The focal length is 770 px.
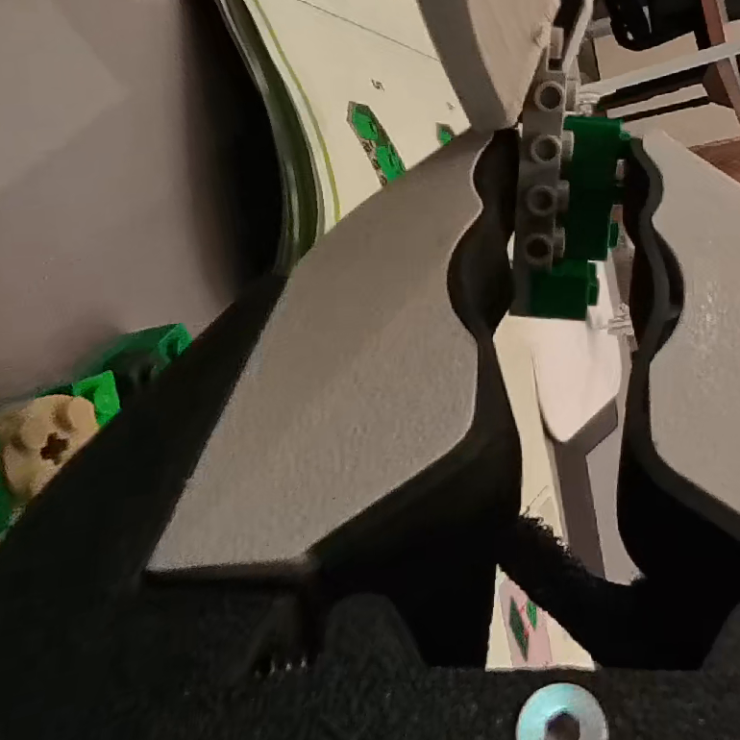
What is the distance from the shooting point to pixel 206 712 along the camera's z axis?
0.199 feet

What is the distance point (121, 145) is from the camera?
0.565 ft

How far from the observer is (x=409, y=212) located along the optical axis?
10.4cm

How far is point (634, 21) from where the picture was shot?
7.104 feet

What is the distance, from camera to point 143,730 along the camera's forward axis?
0.212ft
